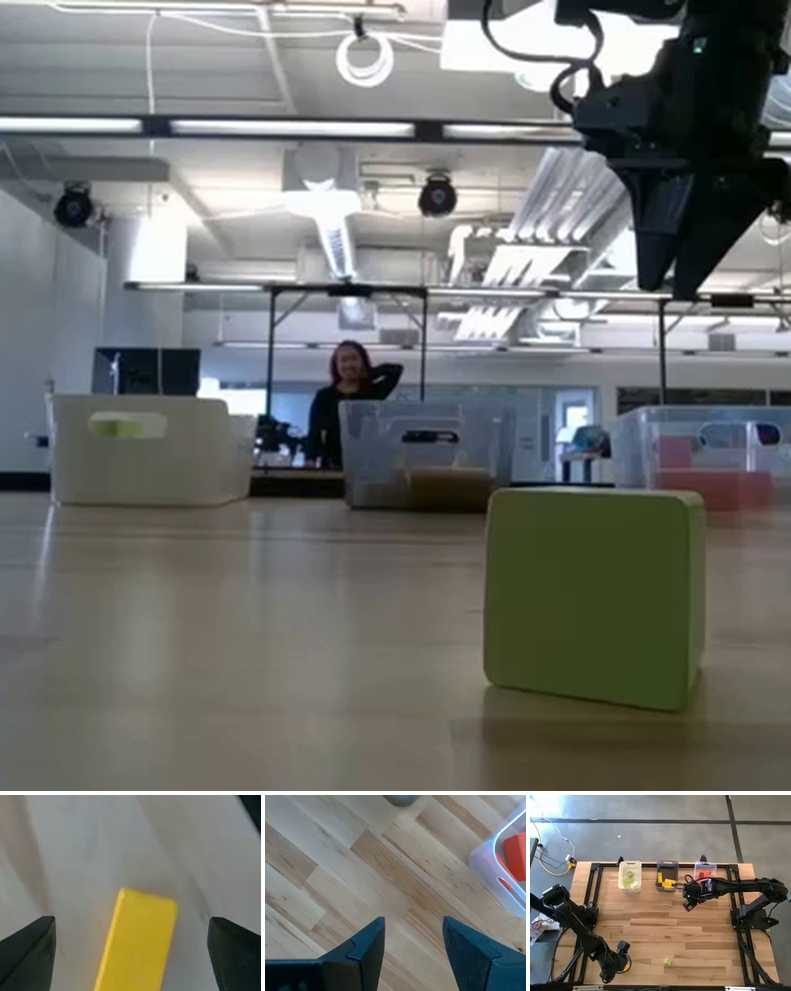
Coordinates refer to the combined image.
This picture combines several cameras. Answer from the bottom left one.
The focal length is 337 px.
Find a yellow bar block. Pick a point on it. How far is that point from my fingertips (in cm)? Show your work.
Where the fingertips would meet: at (138, 934), depth ≈ 11.0 cm
Yellow bar block: at (135, 958), depth ≈ 15.5 cm
Ahead = object depth − fingertip depth = 15.5 − 11.0 = 4.5 cm
Right of the fingertips ≈ 0.3 cm
Down from the fingertips ≈ 1.9 cm
Distance = √(ahead² + right² + down²) = √(4.5² + 0.3² + 1.9²) = 4.9 cm
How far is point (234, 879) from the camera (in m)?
0.176
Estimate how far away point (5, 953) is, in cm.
7.6
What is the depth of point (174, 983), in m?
0.167
